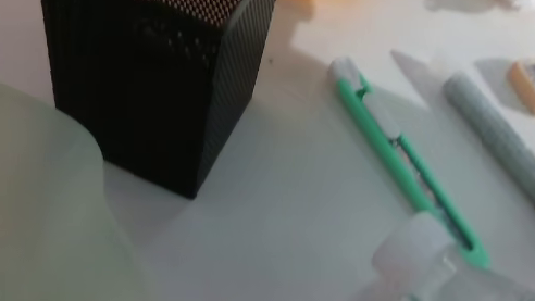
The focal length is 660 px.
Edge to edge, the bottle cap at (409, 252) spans 2cm.
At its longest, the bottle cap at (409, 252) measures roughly 3cm.
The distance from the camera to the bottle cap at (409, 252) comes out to 26cm.
